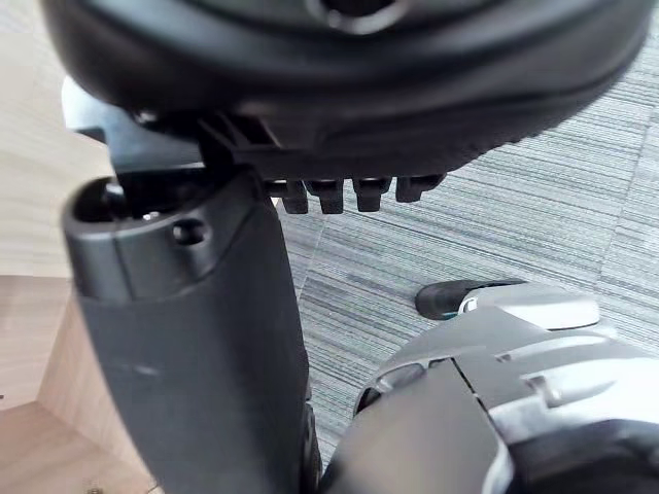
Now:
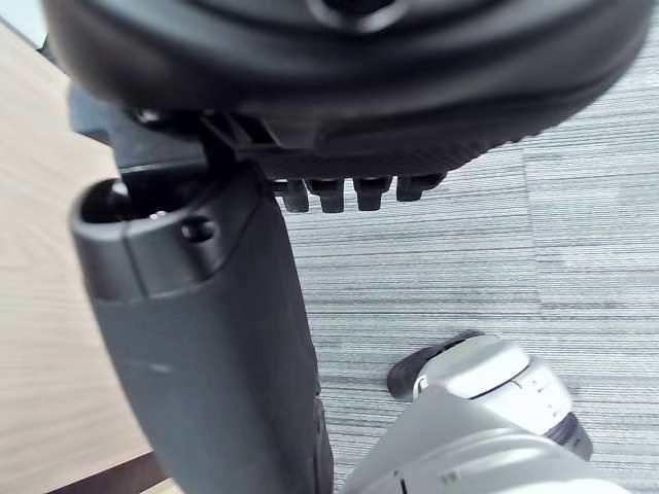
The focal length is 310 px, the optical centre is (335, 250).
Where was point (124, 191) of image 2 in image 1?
on the gripper
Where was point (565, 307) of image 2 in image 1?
[623, 286]
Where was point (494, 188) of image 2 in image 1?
[604, 143]
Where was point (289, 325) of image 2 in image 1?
on the gripper
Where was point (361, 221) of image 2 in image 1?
hidden
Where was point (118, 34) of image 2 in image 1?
on the gripper
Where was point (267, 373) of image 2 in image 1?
on the gripper
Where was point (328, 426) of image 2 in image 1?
[348, 320]
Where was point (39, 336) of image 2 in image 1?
hidden
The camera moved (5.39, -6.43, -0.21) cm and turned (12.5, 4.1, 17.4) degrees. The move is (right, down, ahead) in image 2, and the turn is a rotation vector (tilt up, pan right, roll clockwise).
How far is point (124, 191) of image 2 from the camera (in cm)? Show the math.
Match in image 1: it moves with the camera, so can't triangulate
Estimated depth ≈ 5.3 cm
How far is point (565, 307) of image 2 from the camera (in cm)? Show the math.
Match in image 1: (623, 286)
Lens distortion: small
With the camera's turn undone = (623, 286) rotated by (-12.5, -4.1, -17.4) degrees = (597, 269)
Disparity in y = 269 - 307 = -38 px
Pixels from centre = 269 - 250 = 19 px
Depth = (focal length * move down - pixels from centre * move ahead) / disparity = (310 * (-6.43) - 19 * (-0.21)) / (-38) = (-1993.3 - (-3.99)) / (-38) = -1989.31 / (-38) = 52.4 cm
